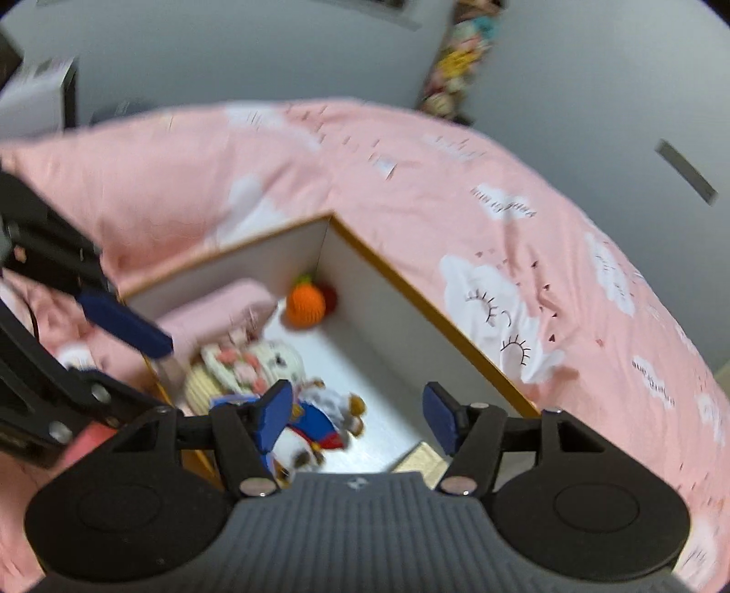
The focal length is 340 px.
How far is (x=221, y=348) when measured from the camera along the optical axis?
251mm

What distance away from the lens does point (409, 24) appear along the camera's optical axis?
4.665ft

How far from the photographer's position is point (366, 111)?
82.2cm

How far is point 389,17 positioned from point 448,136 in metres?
1.025

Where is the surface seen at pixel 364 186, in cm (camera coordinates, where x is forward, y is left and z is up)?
(57.7, -0.8, 21.3)

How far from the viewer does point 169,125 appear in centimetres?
41.2

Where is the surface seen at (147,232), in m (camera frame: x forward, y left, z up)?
(0.312, 0.230, 0.080)

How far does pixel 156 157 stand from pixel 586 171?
1.998 meters

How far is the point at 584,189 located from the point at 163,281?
6.664 feet

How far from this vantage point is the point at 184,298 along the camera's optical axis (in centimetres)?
26.1

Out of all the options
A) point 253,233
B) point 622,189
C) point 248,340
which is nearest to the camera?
point 248,340

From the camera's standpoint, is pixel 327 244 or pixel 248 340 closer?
pixel 248 340

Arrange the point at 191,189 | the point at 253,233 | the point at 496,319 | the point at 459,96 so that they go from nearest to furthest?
the point at 191,189 < the point at 253,233 < the point at 496,319 < the point at 459,96

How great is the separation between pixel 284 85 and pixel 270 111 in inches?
39.90

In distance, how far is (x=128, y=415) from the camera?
111 mm

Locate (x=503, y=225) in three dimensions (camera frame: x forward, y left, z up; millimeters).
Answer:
(692, -314, 180)

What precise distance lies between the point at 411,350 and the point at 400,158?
529 mm

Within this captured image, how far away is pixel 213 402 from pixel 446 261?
364 millimetres

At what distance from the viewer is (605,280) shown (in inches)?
26.07

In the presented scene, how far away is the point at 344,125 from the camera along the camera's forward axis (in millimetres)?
743

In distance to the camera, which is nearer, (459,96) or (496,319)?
(496,319)

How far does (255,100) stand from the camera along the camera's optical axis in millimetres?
1326

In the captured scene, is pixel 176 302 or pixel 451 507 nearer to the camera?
pixel 451 507
